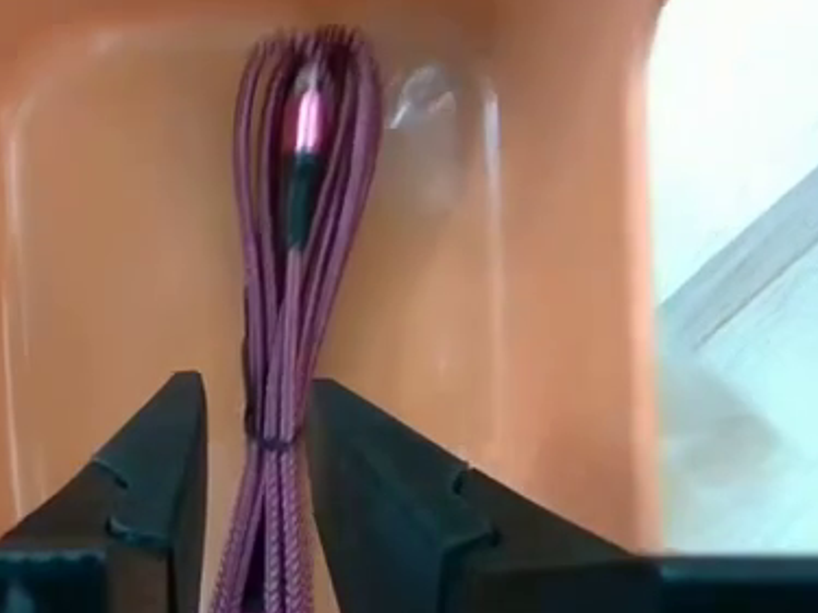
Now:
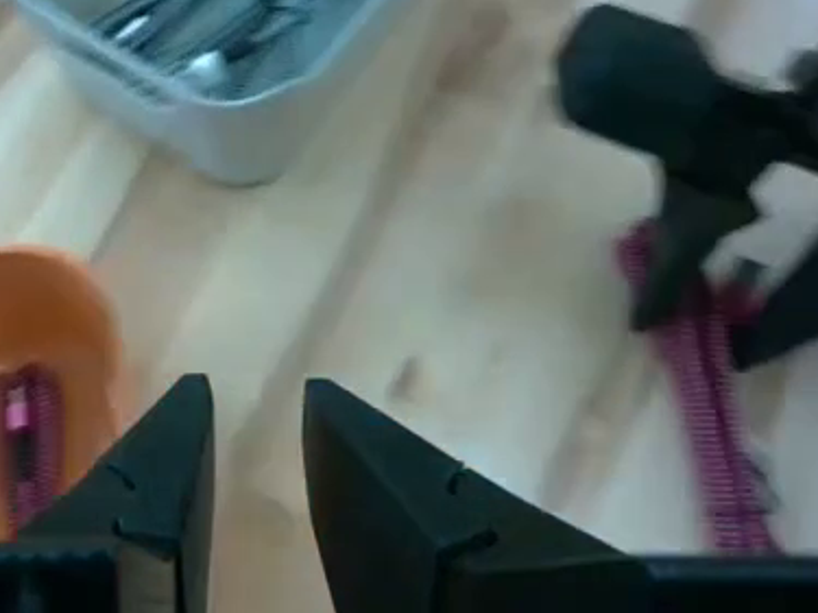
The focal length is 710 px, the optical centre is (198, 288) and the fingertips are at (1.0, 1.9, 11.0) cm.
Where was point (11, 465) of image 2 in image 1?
[280, 215]
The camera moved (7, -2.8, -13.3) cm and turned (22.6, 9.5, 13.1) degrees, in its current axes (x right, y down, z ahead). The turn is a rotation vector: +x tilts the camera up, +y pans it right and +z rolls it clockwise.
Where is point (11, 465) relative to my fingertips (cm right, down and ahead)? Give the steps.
In image 1: (280, 215)
Lens distortion: small
Without the rotation = (280, 215) rotated by (-22.6, -9.5, -13.1) degrees = (176, 495)
Parallax in x = 176 - 11 = 165 px
Pixels from centre = 176 - 198 = -22 px
Depth = (focal length * move right - pixels from centre * move ahead) / parallax = (710 * 7 - (-22) * (-13.3)) / 165 = (4970 - 292.6) / 165 = 4677.4 / 165 = 28.3 cm
Right of the camera = (x - centre x) * depth / focal length = (11 - 198) * 28.3 / 710 = -7.5 cm
Down from the camera = (y - centre y) * depth / focal length = (465 - 288) * 28.3 / 710 = 7.1 cm
From the fingertips = (right, down, depth) - fingertips = (-7.5, 7.1, 28.3) - (1.0, 1.9, 11.0) = (-8.5, 5.2, 17.3) cm
Between the fingers? no
